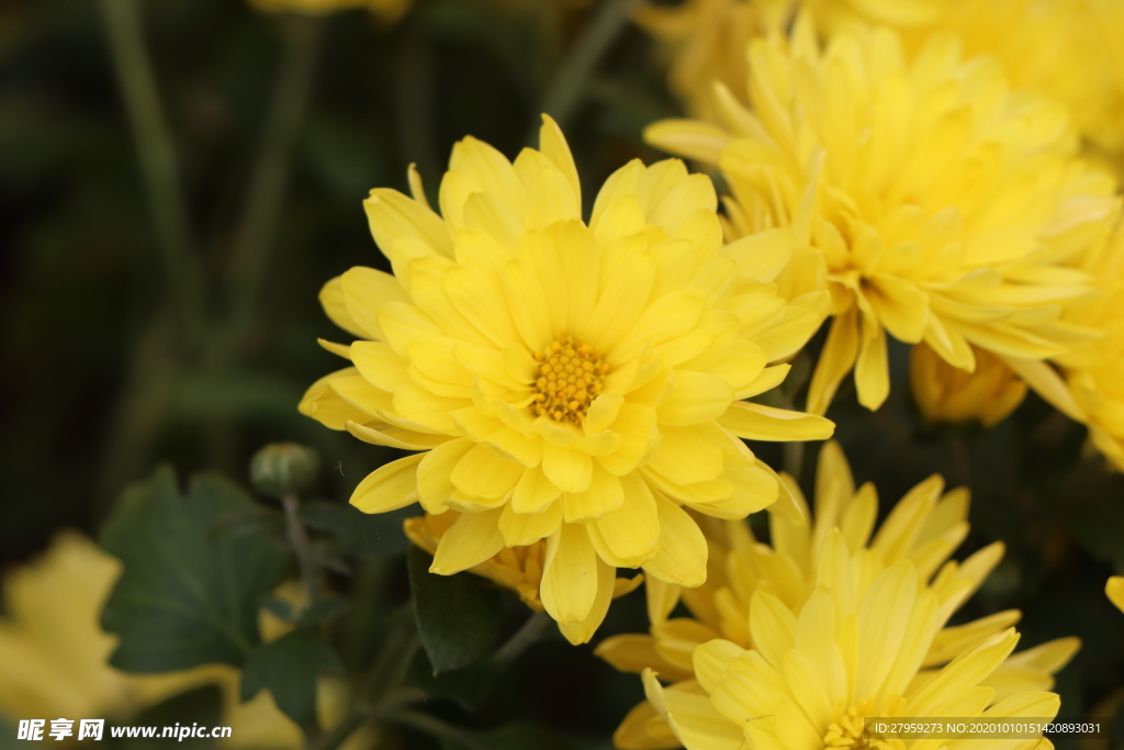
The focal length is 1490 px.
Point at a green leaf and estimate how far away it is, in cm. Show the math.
Location: (187, 575)
Edges: (178, 668), (195, 477)
Apparent size = sqrt((195 - 178)^2 + (668 - 477)^2) = 192 px
Actual size: about 2.6 cm
Depth = focal length * actual size / apparent size = 1490 * 2.6 / 192 = 20.2 cm
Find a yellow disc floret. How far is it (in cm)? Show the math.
Location: (568, 379)
Edges: (558, 421), (576, 336)
Apparent size = sqrt((576 - 558)^2 + (421 - 336)^2) = 87 px
Actual size: about 1.0 cm
Depth = focal length * actual size / apparent size = 1490 * 1.0 / 87 = 17.1 cm
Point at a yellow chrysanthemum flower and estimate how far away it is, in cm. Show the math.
Location: (565, 366)
Edges: (336, 280), (822, 437)
Apparent size = sqrt((822 - 336)^2 + (437 - 280)^2) = 511 px
Actual size: about 5.6 cm
Depth = focal length * actual size / apparent size = 1490 * 5.6 / 511 = 16.3 cm
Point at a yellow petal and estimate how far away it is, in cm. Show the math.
Location: (774, 423)
Edges: (720, 417), (834, 429)
Apparent size = sqrt((834 - 720)^2 + (429 - 417)^2) = 115 px
Actual size: about 1.3 cm
Depth = focal length * actual size / apparent size = 1490 * 1.3 / 115 = 16.8 cm
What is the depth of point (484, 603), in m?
0.17
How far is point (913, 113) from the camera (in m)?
0.20
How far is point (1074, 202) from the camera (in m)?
0.19
